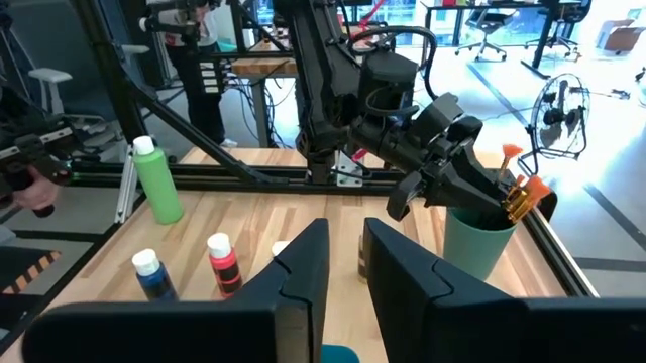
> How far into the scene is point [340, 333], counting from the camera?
0.414 metres
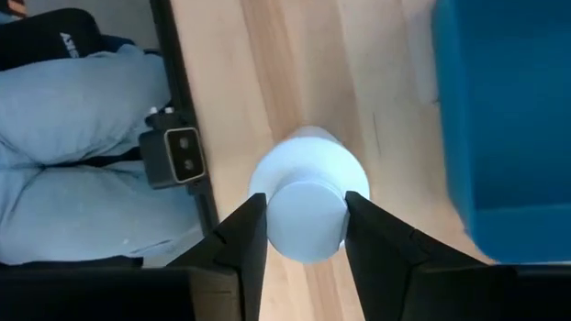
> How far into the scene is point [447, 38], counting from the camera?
0.175 metres
